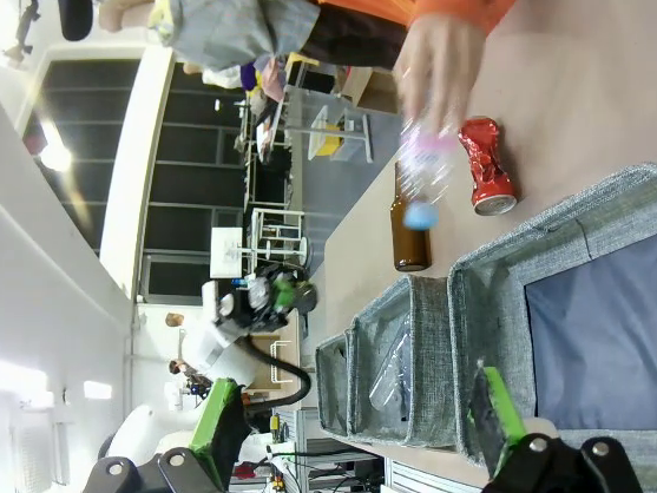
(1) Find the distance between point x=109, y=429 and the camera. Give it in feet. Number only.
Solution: 13
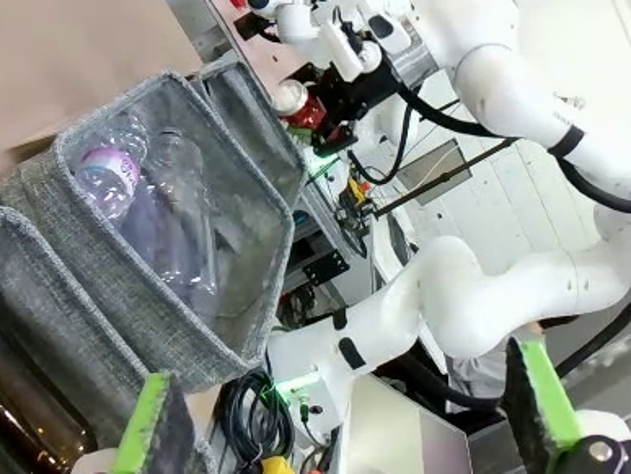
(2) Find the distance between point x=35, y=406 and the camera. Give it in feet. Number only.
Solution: 1
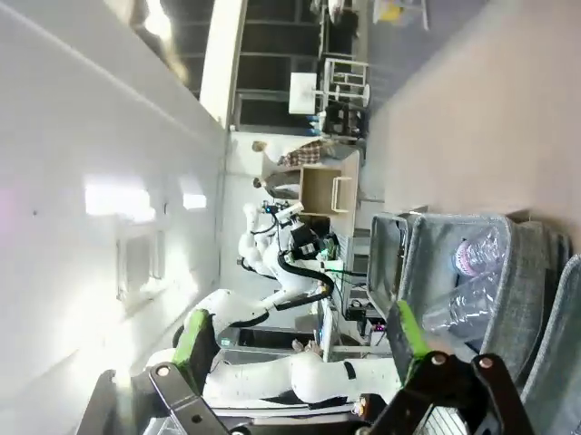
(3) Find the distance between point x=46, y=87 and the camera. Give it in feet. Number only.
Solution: 5
